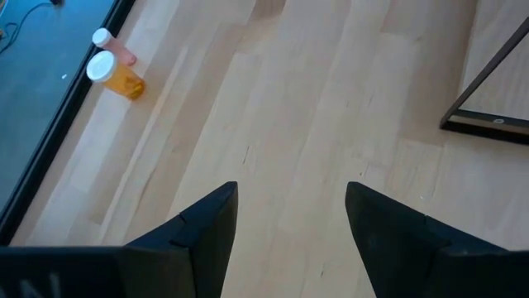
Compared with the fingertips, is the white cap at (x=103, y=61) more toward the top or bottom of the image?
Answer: top
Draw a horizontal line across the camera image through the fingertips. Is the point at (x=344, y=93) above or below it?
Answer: above
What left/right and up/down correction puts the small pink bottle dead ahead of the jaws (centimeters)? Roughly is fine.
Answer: left by 25, up by 8
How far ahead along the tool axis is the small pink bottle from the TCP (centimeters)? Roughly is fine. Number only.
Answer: 32
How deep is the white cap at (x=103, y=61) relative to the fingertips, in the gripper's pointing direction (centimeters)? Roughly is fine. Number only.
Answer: 28
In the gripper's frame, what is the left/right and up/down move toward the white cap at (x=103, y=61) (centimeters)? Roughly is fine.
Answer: left by 23, up by 5
